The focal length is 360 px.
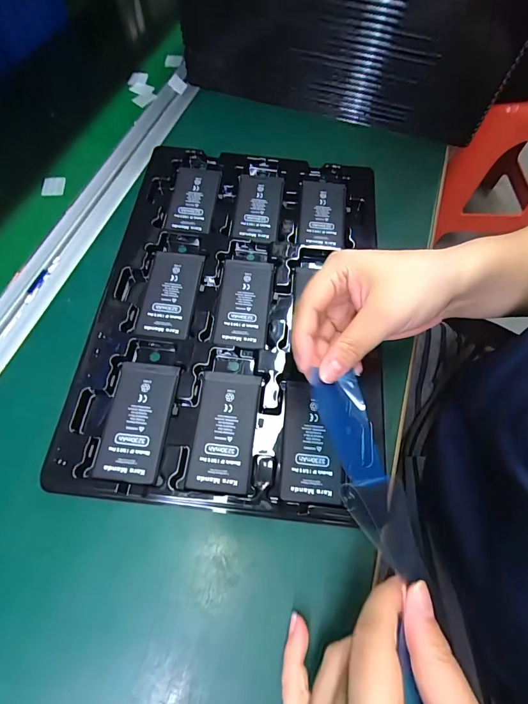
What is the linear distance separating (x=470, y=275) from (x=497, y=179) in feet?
4.61

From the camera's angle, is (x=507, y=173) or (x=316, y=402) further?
(x=507, y=173)

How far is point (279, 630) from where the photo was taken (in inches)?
8.42

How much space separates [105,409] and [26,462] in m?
0.06

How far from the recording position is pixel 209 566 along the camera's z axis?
0.753 ft

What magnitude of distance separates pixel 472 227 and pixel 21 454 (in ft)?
4.16

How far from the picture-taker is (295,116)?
17.01 inches

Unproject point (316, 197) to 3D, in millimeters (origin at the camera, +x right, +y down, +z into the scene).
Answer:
(52, -153, 360)

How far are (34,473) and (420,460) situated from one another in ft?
1.03

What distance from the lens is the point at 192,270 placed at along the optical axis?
31.6 centimetres

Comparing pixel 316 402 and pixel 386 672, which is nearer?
pixel 386 672

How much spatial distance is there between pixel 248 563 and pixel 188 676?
0.212 feet

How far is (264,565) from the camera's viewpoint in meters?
0.23

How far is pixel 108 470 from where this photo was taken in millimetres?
243

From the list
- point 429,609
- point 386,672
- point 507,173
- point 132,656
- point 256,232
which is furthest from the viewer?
point 507,173

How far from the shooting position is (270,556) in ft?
0.77

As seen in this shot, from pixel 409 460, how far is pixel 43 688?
0.31 metres

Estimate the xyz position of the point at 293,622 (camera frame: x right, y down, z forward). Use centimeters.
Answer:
(1.7, 15.6, 20.9)

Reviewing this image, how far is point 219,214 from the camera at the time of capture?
347mm

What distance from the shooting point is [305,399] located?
27.2 cm

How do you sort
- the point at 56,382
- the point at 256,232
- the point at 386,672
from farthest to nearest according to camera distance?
the point at 256,232, the point at 56,382, the point at 386,672

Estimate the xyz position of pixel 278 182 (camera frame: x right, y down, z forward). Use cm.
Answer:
(1.4, -17.1, 36.5)

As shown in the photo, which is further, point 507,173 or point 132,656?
point 507,173
